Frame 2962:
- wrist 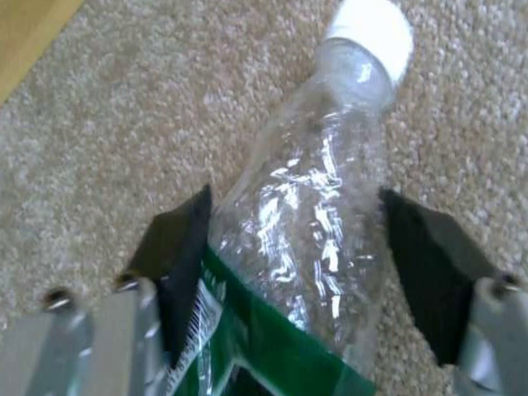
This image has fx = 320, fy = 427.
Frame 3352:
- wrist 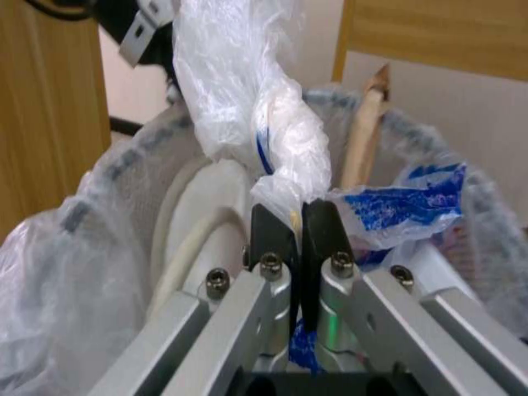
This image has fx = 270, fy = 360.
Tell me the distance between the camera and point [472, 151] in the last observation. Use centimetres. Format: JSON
{"answer_cm": 79.6}
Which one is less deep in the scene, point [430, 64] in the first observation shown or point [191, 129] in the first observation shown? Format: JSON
{"answer": "point [430, 64] in the first observation shown"}
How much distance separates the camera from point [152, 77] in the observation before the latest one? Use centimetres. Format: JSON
{"answer_cm": 20.5}
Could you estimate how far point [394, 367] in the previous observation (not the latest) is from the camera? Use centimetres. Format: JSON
{"answer_cm": 13.3}
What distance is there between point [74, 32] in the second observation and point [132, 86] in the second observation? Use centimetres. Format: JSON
{"answer_cm": 40.9}
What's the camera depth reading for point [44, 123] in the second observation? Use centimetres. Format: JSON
{"answer_cm": 63.8}
